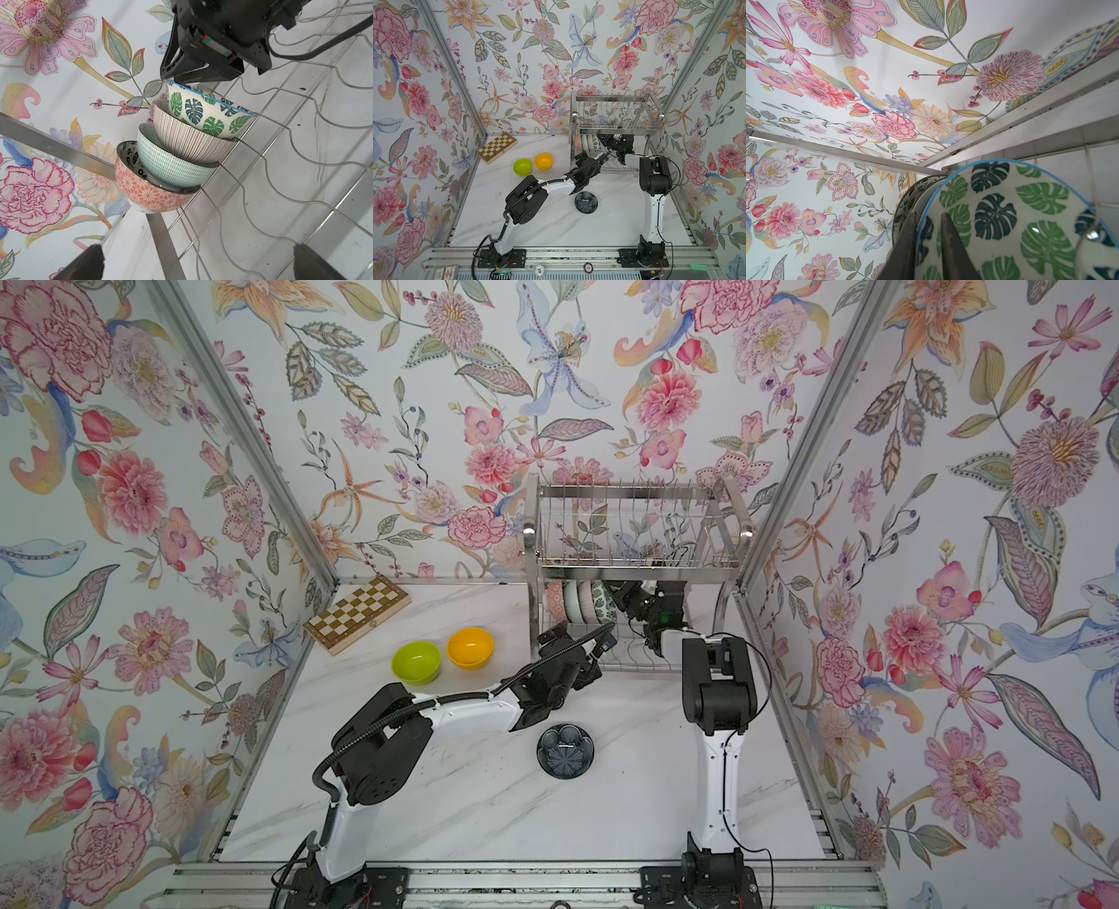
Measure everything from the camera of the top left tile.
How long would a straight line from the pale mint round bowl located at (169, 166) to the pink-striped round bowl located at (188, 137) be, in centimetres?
3

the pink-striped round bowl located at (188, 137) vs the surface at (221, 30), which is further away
pink-striped round bowl located at (188, 137)

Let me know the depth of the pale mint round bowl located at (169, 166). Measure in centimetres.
21

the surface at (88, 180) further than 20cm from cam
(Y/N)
Y

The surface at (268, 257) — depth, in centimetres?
20

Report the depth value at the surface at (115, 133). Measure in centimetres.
43

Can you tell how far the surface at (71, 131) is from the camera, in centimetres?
40

